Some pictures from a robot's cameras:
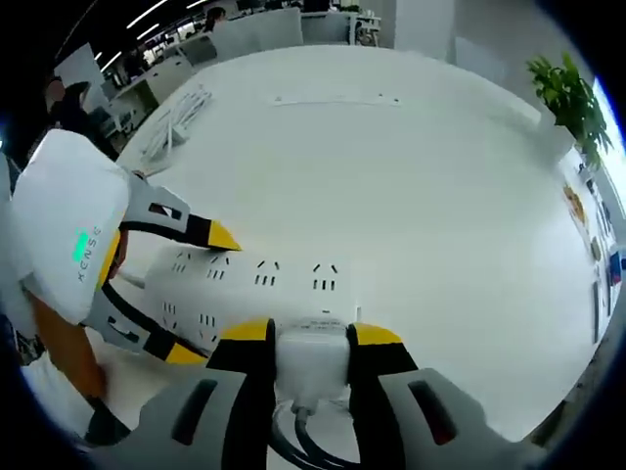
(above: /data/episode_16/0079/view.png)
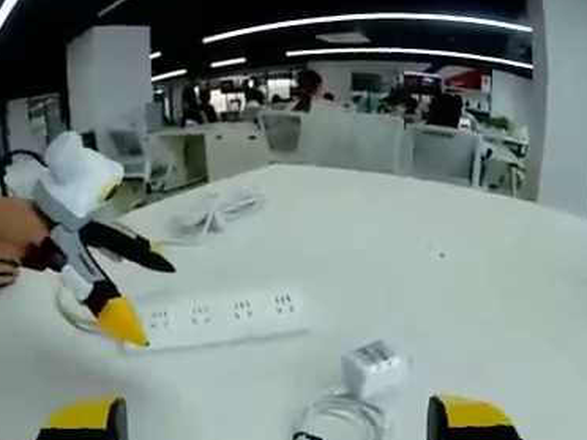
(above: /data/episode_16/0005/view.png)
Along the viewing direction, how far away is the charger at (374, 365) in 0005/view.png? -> I'd estimate 0.245m.
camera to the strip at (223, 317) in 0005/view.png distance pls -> Approximately 0.329m.
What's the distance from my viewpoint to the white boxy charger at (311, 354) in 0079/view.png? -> The white boxy charger at (311, 354) in 0079/view.png sits about 0.079m away.
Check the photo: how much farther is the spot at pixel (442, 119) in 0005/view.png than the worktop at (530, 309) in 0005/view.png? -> Estimated 1.634m.
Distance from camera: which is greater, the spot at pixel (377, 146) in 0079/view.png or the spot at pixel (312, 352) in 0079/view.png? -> the spot at pixel (377, 146) in 0079/view.png
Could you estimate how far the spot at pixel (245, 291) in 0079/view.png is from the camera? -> It's 0.152m away.
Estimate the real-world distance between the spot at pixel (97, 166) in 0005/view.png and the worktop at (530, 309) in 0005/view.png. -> Somewhere around 0.532m.
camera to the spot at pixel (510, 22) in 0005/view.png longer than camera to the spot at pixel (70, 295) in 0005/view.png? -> Yes.
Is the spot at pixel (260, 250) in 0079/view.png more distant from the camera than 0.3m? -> No.
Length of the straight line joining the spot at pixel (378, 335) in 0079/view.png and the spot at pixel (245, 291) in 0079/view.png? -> It comes to 0.107m.
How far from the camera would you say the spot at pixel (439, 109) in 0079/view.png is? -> I'd estimate 0.297m.
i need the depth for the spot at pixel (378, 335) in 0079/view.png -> Maybe 0.086m.
